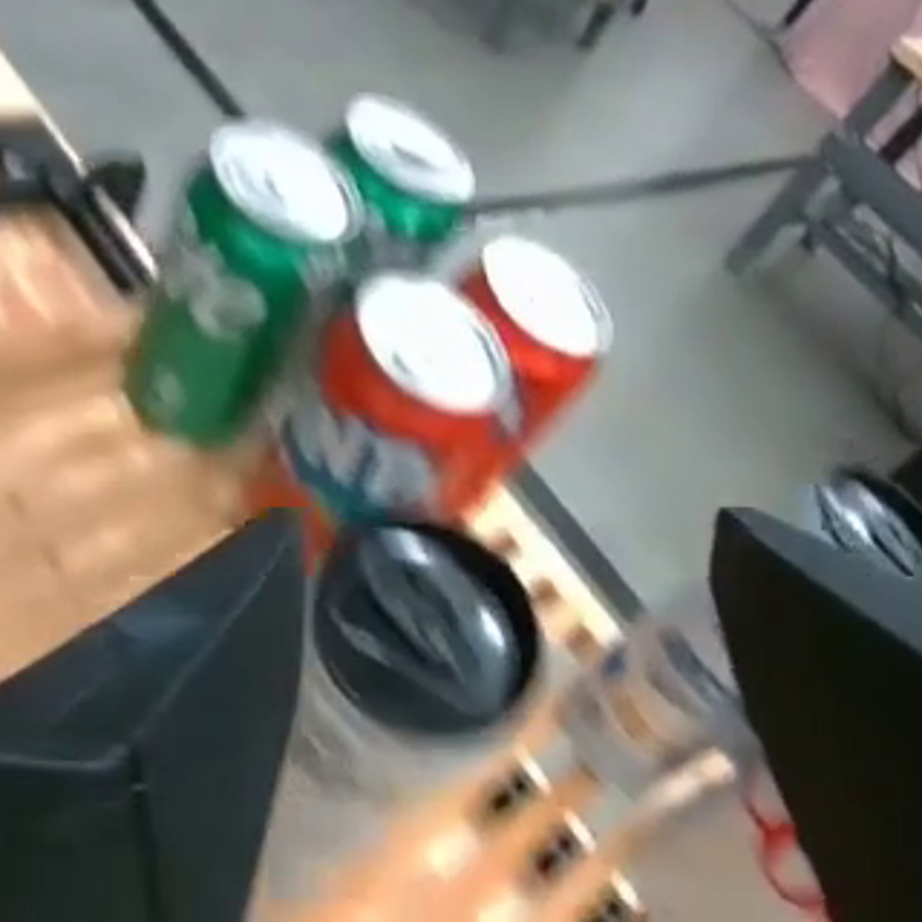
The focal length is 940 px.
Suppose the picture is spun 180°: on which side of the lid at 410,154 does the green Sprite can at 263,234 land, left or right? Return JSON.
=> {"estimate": "right"}
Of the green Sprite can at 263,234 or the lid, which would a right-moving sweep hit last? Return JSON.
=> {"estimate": "the lid"}
